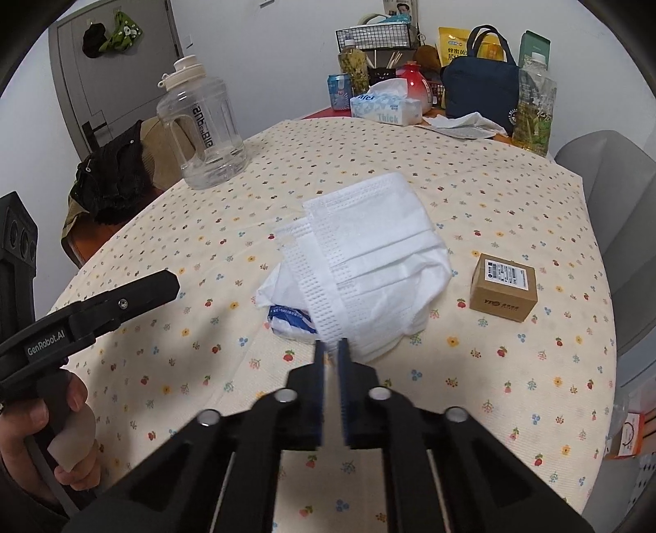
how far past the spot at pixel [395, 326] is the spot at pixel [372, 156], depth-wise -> 19.7 cm
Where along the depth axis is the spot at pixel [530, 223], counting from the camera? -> 20.7 cm
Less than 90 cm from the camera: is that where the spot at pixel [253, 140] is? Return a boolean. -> true
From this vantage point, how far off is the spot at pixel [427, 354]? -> 14.4 cm
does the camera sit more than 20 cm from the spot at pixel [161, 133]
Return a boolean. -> true
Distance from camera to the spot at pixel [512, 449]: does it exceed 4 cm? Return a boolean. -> true
